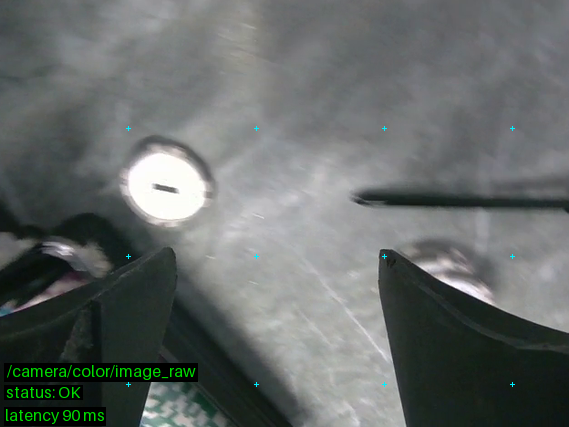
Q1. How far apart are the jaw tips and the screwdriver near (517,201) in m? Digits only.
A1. 0.096

